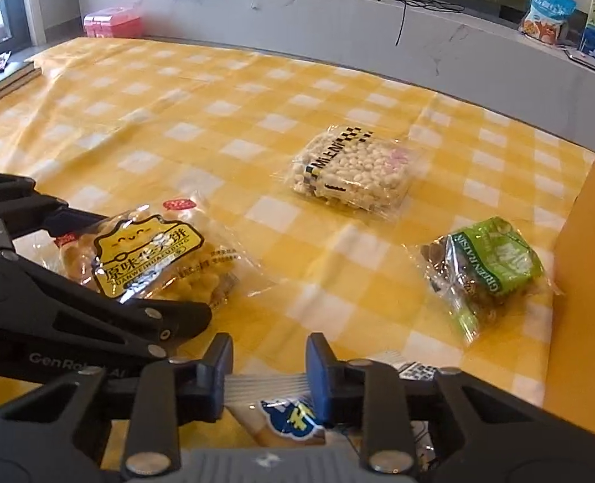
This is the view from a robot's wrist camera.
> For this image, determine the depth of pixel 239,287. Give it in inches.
It's 8.6in away.
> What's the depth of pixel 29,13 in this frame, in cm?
206.2cm from the camera.
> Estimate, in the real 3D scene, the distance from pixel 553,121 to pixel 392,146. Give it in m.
Best guess: 1.403m.
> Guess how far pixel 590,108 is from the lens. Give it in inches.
Estimated at 47.2in.
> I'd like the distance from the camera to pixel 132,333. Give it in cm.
I'd say 13.8cm.
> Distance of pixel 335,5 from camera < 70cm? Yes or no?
no
